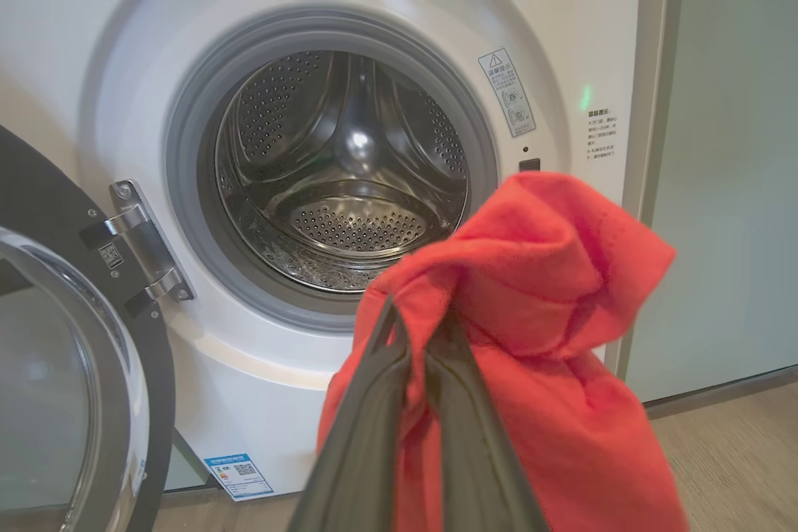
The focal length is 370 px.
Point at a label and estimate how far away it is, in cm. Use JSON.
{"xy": [494, 61], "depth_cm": 32.7}
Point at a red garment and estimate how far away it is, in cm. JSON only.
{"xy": [547, 270], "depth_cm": 8.5}
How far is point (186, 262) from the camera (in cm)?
39.1
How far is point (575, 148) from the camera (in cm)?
35.3
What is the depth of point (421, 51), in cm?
31.6
